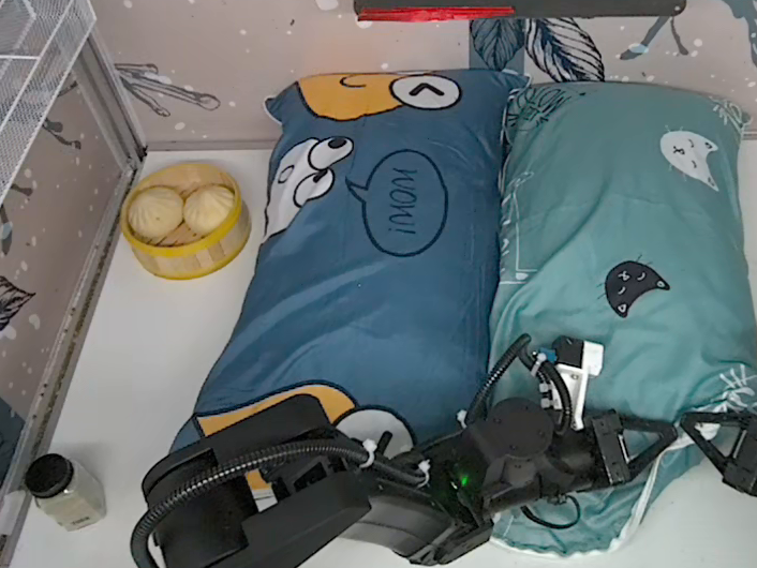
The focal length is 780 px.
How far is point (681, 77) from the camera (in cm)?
120.6
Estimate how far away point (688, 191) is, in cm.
96.1
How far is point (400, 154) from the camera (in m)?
1.012
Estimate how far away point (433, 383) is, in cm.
83.4
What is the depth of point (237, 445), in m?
0.507
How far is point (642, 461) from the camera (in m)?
0.746
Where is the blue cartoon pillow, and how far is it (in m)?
(366, 290), 0.892 m
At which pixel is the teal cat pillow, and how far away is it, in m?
(623, 221), 0.910 m
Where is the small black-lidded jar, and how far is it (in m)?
(60, 487), 0.792 m
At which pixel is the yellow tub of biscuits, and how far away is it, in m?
(182, 221), 1.086 m
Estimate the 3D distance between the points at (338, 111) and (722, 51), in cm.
57.3
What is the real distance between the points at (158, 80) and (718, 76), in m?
0.861
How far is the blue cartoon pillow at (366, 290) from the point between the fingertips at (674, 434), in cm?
36.7
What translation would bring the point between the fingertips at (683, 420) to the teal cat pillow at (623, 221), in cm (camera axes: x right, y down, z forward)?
-3.1, -19.5, 13.8
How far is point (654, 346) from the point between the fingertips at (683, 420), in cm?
9.0
